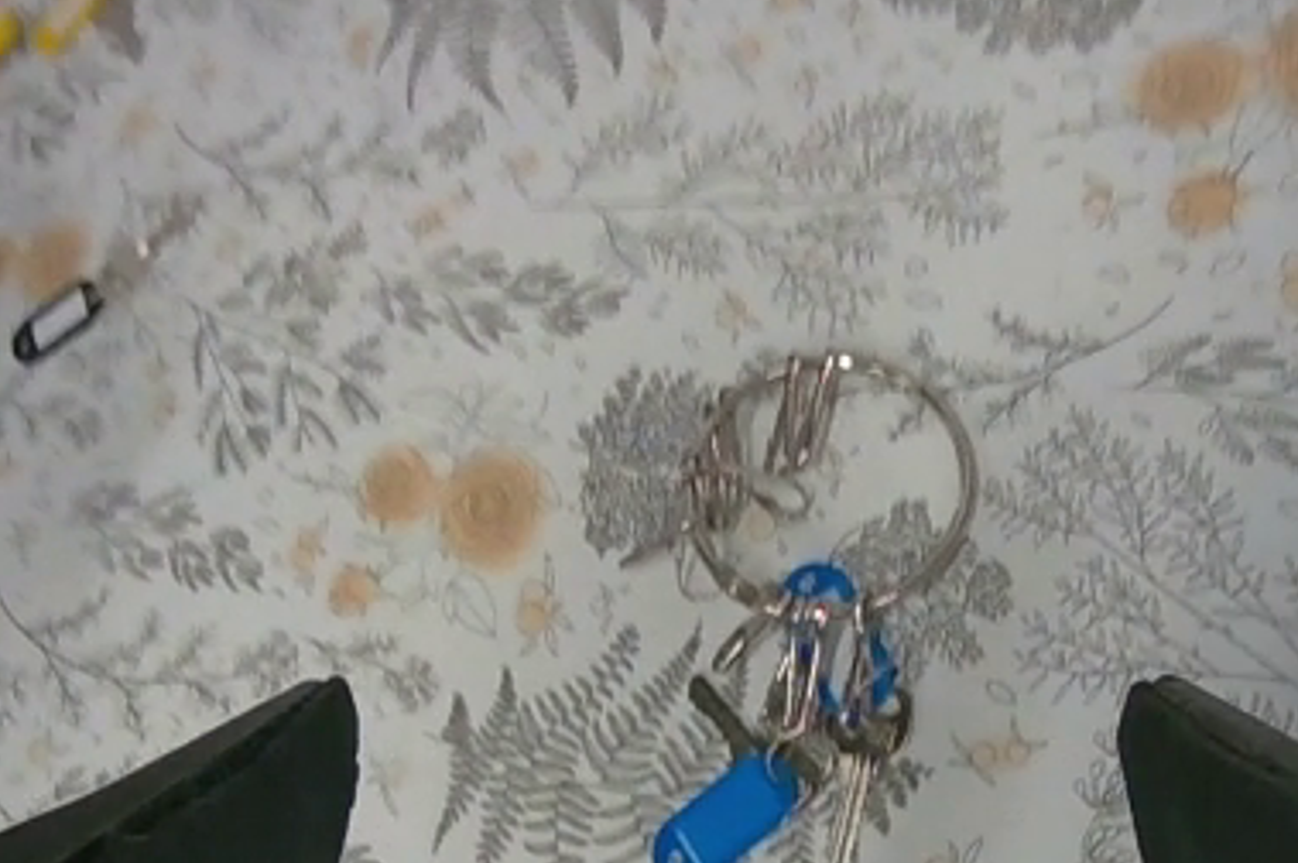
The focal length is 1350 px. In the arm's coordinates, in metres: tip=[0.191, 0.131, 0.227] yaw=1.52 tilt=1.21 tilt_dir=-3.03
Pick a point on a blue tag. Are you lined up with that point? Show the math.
Blue tag: pixel (748, 803)
Where the gripper would land if it went straight down: (1083, 844)
Offset right in the picture ≈ -0.089 m
Offset up in the picture ≈ 0.015 m
Picture right, in the arm's axes = (cos(yaw), sin(yaw)) = (cos(1.52), sin(1.52)) = (0.051, 0.999)
Picture up, in the arm's axes = (-sin(yaw), cos(yaw)) = (-0.999, 0.051)
Move = offset right × picture right + offset up × picture up = -0.089 × (0.051, 0.999) + 0.015 × (-0.999, 0.051) = (-0.020, -0.088) m
Goal = tip + move = (0.191, 0.131) + (-0.020, -0.088) = (0.171, 0.043) m
Distance to move = √((-0.020)² + (-0.088)²) = 0.090 m
Lined up (within 0.02 m)? 0.090 ≥ 0.02, so no
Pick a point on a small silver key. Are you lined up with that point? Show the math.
Small silver key: pixel (868, 744)
Where the gripper would land if it went straight down: (1083, 844)
Offset right in the picture ≈ -0.057 m
Offset up in the picture ≈ 0.029 m
Picture right, in the arm's axes = (cos(yaw), sin(yaw)) = (cos(1.52), sin(1.52)) = (0.051, 0.999)
Picture up, in the arm's axes = (-sin(yaw), cos(yaw)) = (-0.999, 0.051)
Move = offset right × picture right + offset up × picture up = -0.057 × (0.051, 0.999) + 0.029 × (-0.999, 0.051) = (-0.032, -0.055) m
Goal = tip + move = (0.191, 0.131) + (-0.032, -0.055) = (0.159, 0.076) m
Distance to move = √((-0.032)² + (-0.055)²) = 0.064 m
Lined up (within 0.02 m)? 0.064 ≥ 0.02, so no
